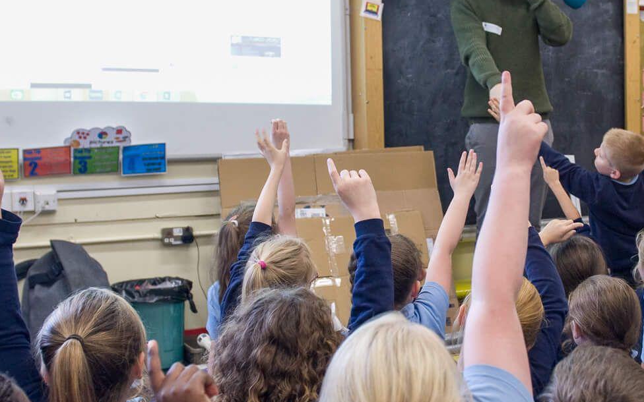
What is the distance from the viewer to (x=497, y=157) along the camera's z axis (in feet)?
4.78

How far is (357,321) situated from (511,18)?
10.2 ft

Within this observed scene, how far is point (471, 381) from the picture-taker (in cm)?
125

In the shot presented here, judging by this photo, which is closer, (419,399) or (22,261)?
(419,399)

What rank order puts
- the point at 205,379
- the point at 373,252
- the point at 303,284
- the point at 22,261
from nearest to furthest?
the point at 205,379 < the point at 373,252 < the point at 303,284 < the point at 22,261

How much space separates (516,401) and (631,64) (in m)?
4.33

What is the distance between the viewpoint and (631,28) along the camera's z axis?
5.15 m

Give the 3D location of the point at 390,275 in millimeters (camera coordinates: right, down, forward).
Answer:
(123, 132, 1669)

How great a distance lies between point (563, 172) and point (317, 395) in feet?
6.71

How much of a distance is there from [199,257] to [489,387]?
3.46 meters

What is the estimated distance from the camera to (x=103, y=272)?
4222 millimetres

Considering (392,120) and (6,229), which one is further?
(392,120)

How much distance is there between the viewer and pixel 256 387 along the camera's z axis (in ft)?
4.96

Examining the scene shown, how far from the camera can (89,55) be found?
14.4 ft

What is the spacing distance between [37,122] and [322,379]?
10.2 feet

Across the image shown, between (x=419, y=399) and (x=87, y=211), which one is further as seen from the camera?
(x=87, y=211)

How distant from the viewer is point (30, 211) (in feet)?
14.2

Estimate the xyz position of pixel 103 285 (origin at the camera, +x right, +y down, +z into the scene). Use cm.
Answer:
(-91, 36, 412)

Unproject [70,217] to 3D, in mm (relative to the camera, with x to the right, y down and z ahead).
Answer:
(-1112, 79, 4412)

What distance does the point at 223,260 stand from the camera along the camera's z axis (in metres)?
2.76

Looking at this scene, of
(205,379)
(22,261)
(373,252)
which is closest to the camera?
(205,379)

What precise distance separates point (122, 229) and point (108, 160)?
320 mm

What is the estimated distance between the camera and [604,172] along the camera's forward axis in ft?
12.3
